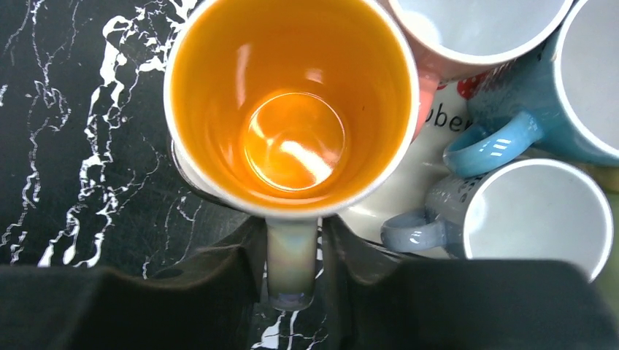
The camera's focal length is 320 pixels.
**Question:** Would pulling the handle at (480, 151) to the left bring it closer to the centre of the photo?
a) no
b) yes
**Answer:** b) yes

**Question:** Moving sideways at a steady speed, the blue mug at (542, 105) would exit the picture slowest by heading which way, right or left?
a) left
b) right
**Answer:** a) left

